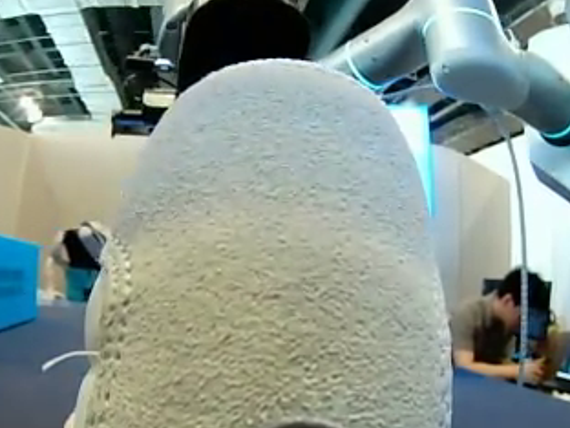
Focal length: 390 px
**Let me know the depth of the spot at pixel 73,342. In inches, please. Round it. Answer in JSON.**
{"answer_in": 17}

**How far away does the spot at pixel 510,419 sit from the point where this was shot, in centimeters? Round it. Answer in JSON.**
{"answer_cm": 24}

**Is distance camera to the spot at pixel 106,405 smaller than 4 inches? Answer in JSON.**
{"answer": true}

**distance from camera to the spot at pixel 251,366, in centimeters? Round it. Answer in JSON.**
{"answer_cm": 6}

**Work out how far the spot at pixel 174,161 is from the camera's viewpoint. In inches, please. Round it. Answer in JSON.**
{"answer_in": 3}

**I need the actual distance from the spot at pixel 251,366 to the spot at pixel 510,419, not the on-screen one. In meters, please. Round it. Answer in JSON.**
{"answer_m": 0.30}

